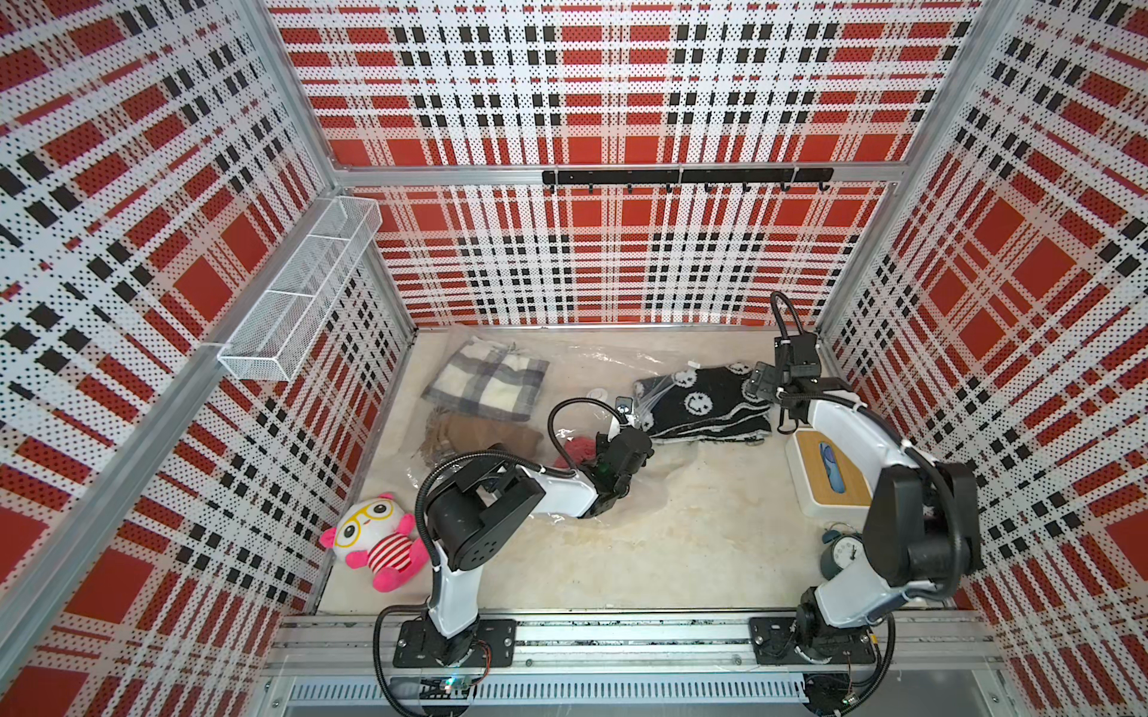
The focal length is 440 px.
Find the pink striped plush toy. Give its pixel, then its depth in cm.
(373, 534), 79.0 cm
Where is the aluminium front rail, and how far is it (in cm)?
(913, 643), 76.5 cm
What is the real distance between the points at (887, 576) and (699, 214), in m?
0.80
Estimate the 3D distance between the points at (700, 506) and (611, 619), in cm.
27.8
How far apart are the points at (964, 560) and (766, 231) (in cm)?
79.5
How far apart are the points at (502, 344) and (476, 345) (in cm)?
6.7
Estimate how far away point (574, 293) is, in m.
1.21
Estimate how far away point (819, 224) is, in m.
1.03
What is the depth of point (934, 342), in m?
0.87
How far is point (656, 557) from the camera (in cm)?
85.8
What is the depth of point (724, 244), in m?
1.09
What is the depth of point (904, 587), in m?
0.51
